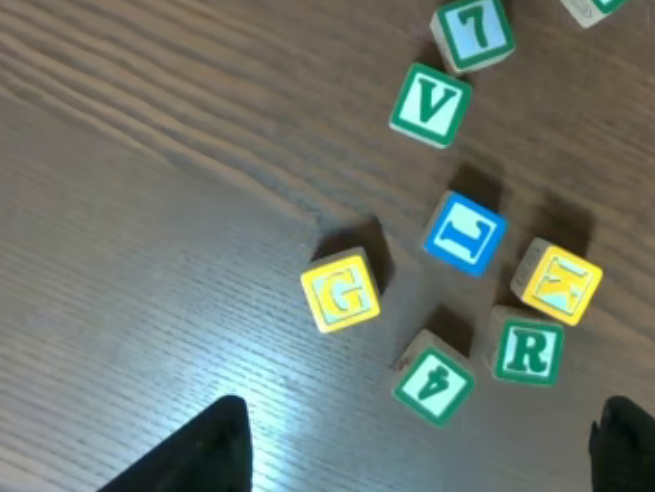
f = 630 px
Prompt: From the wrist camera's view, on which side of the gripper, left or right, could another object sit while sharing the yellow cube at x=555, y=280's side?
Response: right

Prompt: Dragging a cursor across the photo from the right edge to the left edge, which would it pass first, the yellow cube at x=555, y=280 or the green-framed cube at x=436, y=95?
Response: the yellow cube

